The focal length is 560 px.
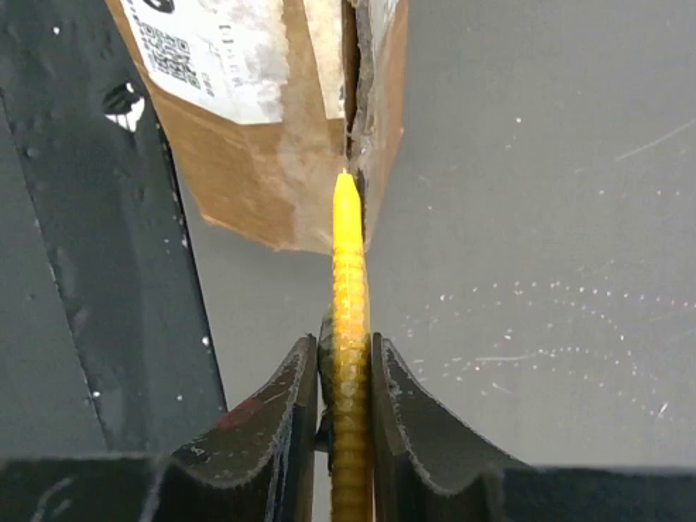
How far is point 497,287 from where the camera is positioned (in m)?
0.341

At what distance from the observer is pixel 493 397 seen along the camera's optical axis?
360 millimetres

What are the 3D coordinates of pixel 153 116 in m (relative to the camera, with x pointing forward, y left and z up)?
(0.259, 0.090, 0.067)

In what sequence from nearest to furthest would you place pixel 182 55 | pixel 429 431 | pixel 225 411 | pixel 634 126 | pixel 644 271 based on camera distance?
pixel 429 431
pixel 182 55
pixel 225 411
pixel 634 126
pixel 644 271

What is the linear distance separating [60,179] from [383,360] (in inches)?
7.69

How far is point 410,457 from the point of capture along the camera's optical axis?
7.2 cm

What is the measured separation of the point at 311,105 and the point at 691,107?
0.315 m

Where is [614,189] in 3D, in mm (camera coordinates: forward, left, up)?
(352, -172, 46)

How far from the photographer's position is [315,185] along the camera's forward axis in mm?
186

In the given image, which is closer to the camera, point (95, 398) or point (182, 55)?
point (182, 55)

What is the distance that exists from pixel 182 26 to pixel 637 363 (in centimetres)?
38.2

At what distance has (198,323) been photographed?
0.943ft

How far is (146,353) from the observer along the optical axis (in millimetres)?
280

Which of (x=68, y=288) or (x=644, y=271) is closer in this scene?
(x=68, y=288)

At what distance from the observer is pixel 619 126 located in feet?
1.124

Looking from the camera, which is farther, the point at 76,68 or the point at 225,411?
the point at 225,411

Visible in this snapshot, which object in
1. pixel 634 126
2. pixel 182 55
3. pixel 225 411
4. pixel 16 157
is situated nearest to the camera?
pixel 182 55

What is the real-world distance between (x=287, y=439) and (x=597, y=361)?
1.165ft

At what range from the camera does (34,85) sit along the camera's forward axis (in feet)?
0.784

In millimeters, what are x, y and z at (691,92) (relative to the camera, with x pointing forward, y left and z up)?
(354, -224, 110)

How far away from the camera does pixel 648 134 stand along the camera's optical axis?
1.151 feet

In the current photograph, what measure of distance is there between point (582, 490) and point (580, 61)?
34.3 centimetres

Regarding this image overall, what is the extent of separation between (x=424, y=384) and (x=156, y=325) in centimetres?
16.3
